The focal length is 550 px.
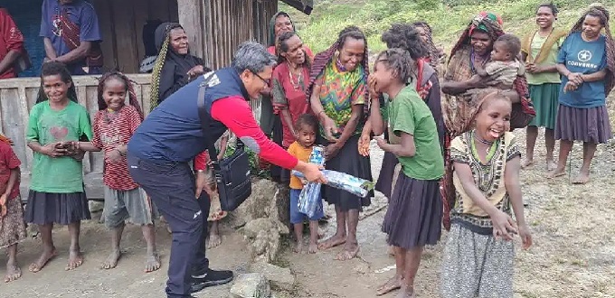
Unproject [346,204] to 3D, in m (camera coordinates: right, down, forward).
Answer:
(0.32, 0.45, 4.43)

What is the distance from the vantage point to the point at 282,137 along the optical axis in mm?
4805

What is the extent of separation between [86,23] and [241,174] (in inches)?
91.5

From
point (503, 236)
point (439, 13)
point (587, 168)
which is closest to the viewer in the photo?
point (503, 236)

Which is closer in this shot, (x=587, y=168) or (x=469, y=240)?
(x=469, y=240)

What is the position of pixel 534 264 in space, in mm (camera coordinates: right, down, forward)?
(1803, 914, 4328)

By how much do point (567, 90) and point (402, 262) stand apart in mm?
3194

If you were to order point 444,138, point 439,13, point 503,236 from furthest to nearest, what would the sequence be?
point 439,13
point 444,138
point 503,236

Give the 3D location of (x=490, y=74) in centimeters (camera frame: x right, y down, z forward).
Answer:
(133, -54, 395)

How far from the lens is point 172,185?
3332mm

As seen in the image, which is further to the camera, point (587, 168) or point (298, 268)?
point (587, 168)

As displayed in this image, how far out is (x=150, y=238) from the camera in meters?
4.35

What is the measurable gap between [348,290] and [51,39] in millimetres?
3453

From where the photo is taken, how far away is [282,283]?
12.8 ft

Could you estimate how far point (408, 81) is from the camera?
347cm

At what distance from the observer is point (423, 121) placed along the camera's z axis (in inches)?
132

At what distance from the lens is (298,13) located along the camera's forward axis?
89.4 ft

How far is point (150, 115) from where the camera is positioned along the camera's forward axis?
3361 mm

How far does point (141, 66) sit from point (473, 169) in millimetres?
3256

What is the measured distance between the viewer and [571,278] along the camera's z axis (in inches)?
160

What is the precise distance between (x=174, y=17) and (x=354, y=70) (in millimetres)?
3639

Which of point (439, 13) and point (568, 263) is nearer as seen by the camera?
point (568, 263)

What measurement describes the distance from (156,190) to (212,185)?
4.10 ft
